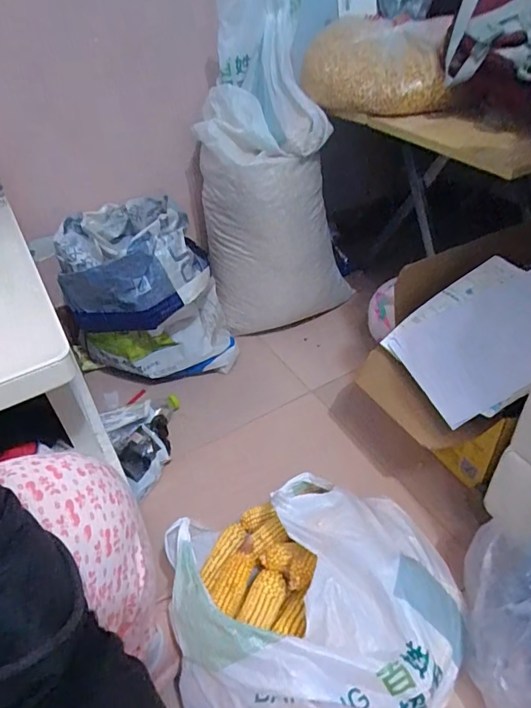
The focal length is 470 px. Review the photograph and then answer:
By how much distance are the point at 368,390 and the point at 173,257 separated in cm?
45.9

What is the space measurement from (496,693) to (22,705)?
1.956 ft

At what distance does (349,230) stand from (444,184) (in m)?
0.320

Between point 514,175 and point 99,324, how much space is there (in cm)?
85.2

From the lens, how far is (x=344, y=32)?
1063mm

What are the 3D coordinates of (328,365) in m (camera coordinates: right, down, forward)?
(0.156, 0.028, 1.163)

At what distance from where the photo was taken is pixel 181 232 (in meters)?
0.928

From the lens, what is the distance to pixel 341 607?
1.903 feet

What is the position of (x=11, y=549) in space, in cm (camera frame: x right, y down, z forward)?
(-14.1, 10.8, 25.9)

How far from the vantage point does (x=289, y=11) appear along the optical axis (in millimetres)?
921

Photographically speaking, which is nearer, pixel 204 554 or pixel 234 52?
pixel 204 554

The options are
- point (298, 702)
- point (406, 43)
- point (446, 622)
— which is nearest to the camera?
point (298, 702)

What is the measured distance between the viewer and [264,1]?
88.5 centimetres

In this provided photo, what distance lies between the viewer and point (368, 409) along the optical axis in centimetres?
104.9

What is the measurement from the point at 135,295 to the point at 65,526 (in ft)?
2.160

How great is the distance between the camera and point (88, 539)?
1.077 feet

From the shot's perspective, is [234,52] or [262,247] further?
[262,247]

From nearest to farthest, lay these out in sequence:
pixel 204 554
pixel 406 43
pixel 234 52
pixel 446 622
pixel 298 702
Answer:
1. pixel 298 702
2. pixel 446 622
3. pixel 204 554
4. pixel 234 52
5. pixel 406 43

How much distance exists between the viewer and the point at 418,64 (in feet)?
2.917

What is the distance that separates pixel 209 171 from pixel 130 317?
1.210 feet

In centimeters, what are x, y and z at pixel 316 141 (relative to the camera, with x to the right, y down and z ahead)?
(10.6, -44.2, 96.9)

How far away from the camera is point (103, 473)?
0.372 metres

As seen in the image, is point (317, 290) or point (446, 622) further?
point (317, 290)
